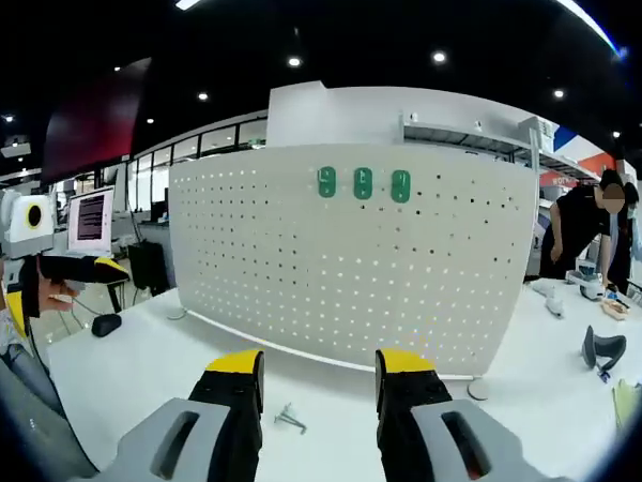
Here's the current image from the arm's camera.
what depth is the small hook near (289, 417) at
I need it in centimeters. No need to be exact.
24 centimeters or so.
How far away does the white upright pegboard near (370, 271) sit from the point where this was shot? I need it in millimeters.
Approximately 320 millimeters.
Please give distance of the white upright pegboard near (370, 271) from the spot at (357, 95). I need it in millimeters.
roughly 2855 millimeters
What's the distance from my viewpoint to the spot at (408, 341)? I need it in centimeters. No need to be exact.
Estimated at 32 centimeters.
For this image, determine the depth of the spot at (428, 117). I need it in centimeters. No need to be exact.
Roughly 222 centimeters.
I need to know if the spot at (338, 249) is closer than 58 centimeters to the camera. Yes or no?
Yes.
